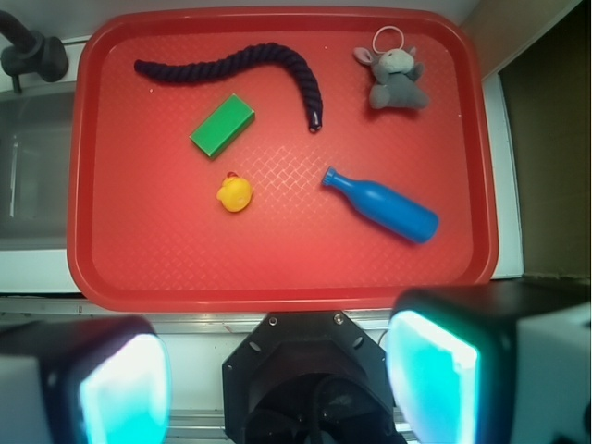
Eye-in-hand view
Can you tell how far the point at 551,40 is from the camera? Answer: ~9.4in
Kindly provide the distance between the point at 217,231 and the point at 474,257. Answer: ~9.9in
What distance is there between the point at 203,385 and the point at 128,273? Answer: ~5.1in
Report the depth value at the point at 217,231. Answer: ~11.5in
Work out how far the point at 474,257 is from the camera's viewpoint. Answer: ~11.5in
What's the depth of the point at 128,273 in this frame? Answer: ~11.3in
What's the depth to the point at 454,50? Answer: ~12.0in
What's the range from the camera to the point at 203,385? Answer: ~11.3in
